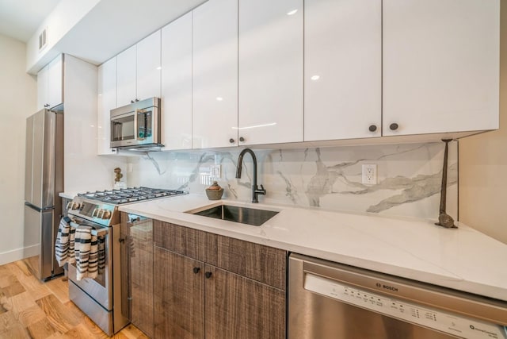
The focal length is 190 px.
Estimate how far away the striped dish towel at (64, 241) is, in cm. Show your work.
Endpoints: (64, 216), (62, 266)
True span ~ 39.8 cm
Span in the image = sqrt((64 - 62)**2 + (266 - 216)**2) = 50 px
Distance from the camera = focal length * true span / span in the image = 190 * 39.8 / 50 = 151.2 cm
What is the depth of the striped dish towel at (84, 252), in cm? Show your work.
Endpoints: (81, 225), (81, 280)
True span ~ 38.0 cm
Span in the image = 280 - 225 = 55 px
Distance from the camera = focal length * true span / span in the image = 190 * 38.0 / 55 = 131.3 cm
